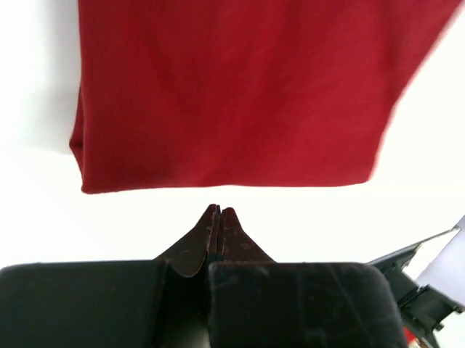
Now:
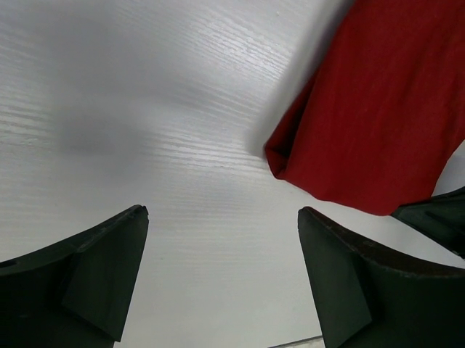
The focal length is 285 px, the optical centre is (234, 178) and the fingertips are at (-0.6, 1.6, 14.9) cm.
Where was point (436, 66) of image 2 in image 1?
out of view
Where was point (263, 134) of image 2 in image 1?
[64, 123]
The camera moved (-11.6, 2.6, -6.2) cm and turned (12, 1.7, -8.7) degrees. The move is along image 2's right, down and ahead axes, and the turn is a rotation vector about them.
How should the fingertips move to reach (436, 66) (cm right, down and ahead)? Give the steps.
In image 1: out of view, so can't triangulate
Estimated depth ~ 23.5 cm
Right of the camera ~ 16.9 cm
Down from the camera ~ -9.4 cm
From the fingertips = (right, down, depth) - fingertips = (16.9, -9.4, 23.5) - (-0.6, 1.6, 14.9) = (17.5, -11.0, 8.6) cm
Would the fingertips close on that exact spot? no
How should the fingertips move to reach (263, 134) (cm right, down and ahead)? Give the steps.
In image 1: (64, 123)
Lens distortion: small
Corrected for the turn = (64, 123) rotated by (-12, -1.7, 8.7) degrees = (63, 157)
Shift in x = 63 - 263 = -200 px
Pixels from centre = 63 - 234 = -171 px
Depth = (focal length * move right - pixels from centre * move ahead) / shift = (285 * (-11.6) - (-171) * (-6.2)) / (-200) = (-3306 - 1060.2) / (-200) = -4366.2 / (-200) = 21.8 cm
Right of the camera = (x - centre x) * depth / focal length = (263 - 234) * 21.8 / 285 = 2.2 cm
Down from the camera = (y - centre y) * depth / focal length = (134 - 178) * 21.8 / 285 = -3.4 cm
From the fingertips = (right, down, depth) - fingertips = (2.2, -3.4, 21.8) - (-0.6, 1.6, 14.9) = (2.8, -5.0, 6.9) cm
Would the fingertips close on that exact spot? no
